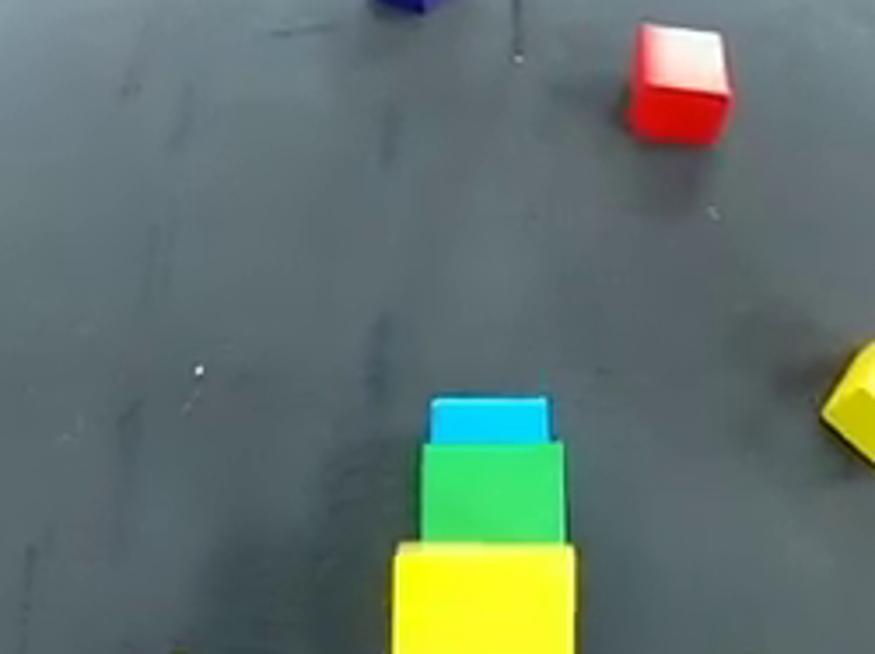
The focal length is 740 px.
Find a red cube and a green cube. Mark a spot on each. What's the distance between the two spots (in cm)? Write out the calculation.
Red cube: at (680, 89), depth ≈ 22.1 cm
Green cube: at (484, 494), depth ≈ 15.5 cm
Gap in the image plane ≈ 14.1 cm
Depth gap = 22.1 − 15.5 = 6.6 cm
Distance = √(gap in the image plane² + depth gap²) = √(14.1² + 6.6²) = 15.6 cm
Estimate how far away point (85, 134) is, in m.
0.265
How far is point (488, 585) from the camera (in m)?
0.123
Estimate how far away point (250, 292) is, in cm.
23.8
